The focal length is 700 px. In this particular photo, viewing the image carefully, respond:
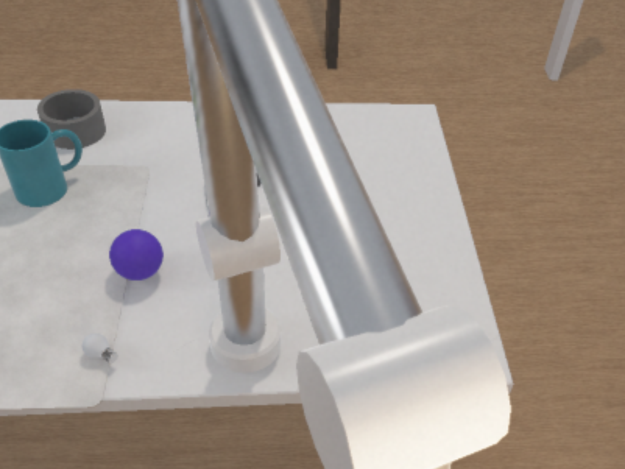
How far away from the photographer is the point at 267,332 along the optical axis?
0.834 metres

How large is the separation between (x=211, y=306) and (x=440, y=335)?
2.140 ft

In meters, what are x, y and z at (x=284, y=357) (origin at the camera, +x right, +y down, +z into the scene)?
(-0.034, 0.151, 0.851)

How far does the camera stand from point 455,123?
2260 mm

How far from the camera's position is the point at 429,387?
26.9 centimetres

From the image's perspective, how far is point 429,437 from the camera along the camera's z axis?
0.877 ft

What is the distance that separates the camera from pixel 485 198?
6.563 ft

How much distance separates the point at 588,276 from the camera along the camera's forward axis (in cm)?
178.8

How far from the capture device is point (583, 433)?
1.454 meters

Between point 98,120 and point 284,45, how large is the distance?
791 millimetres

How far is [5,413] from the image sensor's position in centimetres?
81.5

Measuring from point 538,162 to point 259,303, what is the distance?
157.4 cm

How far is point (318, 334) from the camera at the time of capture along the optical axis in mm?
313

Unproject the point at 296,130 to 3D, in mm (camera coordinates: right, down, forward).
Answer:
(-8, -54, 363)

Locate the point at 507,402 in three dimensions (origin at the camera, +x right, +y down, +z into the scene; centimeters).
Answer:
(8.0, 6.9, 27.7)
